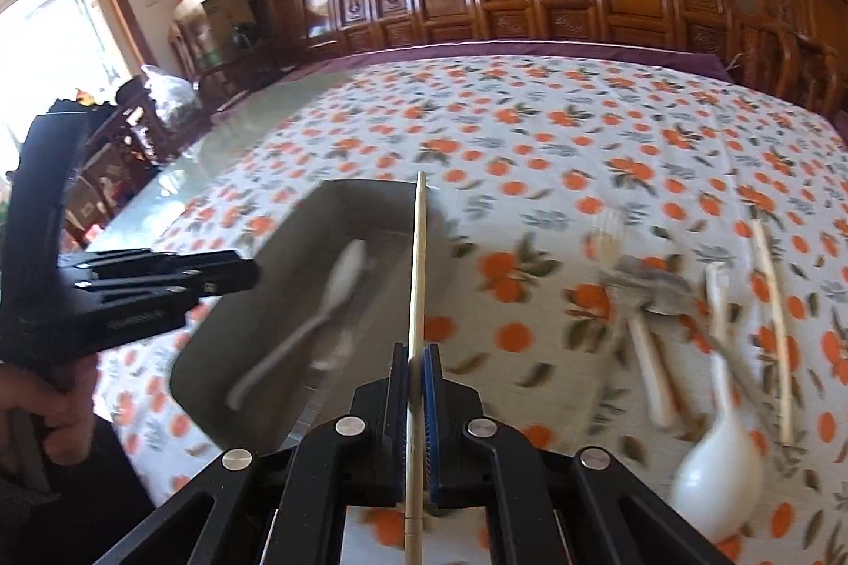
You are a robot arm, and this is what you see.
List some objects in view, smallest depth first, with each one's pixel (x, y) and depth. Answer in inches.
metal spoon: [672, 295], 7.5 in
fork with wooden handle: [608, 233], 9.7 in
white plastic spoon: [342, 280], 10.4 in
gray plastic tray: [296, 263], 11.2 in
clear plastic bag: [176, 100], 58.7 in
carved wooden chair: [250, 70], 62.0 in

